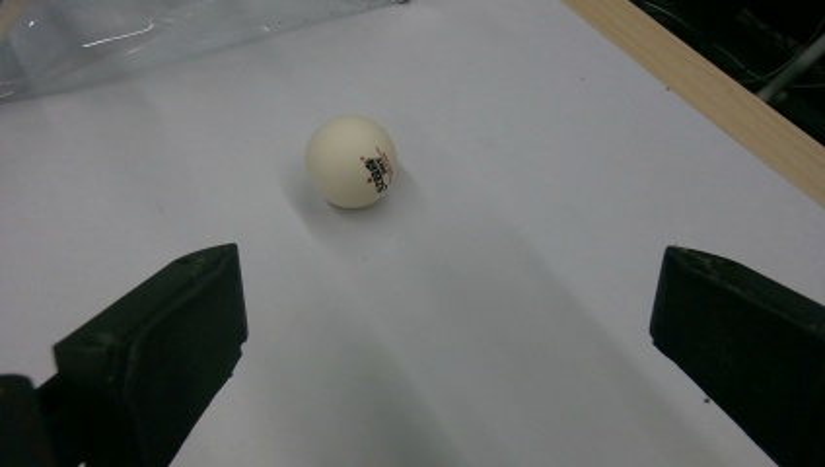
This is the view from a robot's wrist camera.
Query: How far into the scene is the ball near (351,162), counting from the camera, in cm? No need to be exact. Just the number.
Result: 17
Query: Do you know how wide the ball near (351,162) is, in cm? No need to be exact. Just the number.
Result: 4
